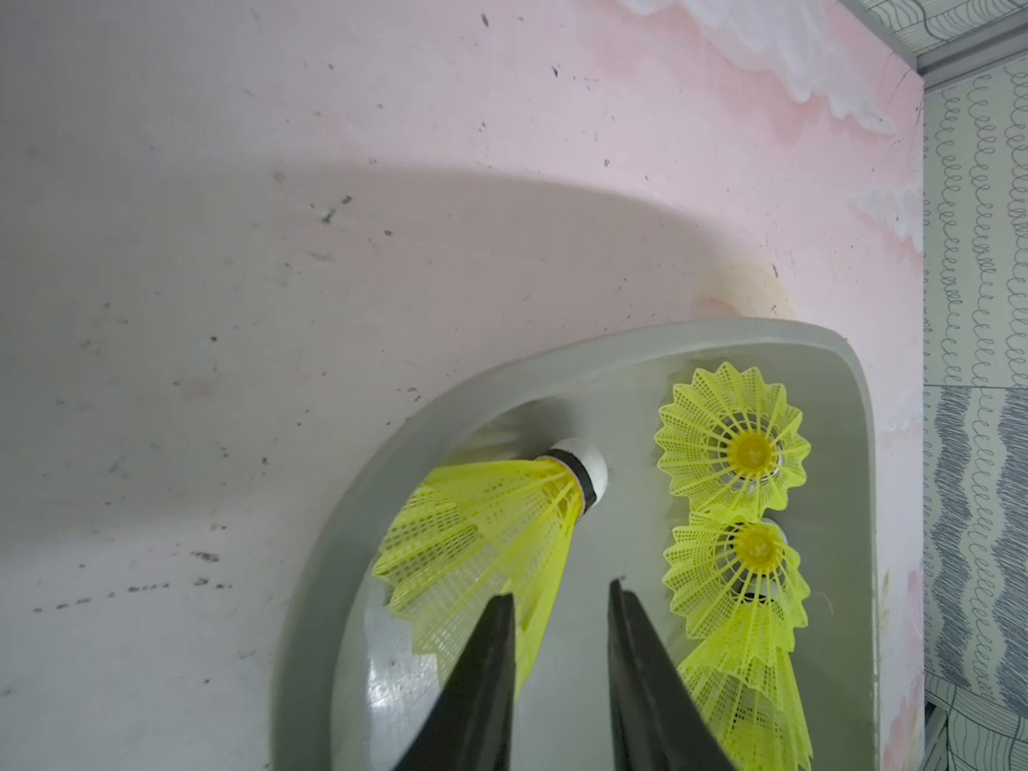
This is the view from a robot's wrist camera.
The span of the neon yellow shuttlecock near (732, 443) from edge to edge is 6.2 centimeters.
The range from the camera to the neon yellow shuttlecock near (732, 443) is 20.0 centimeters.
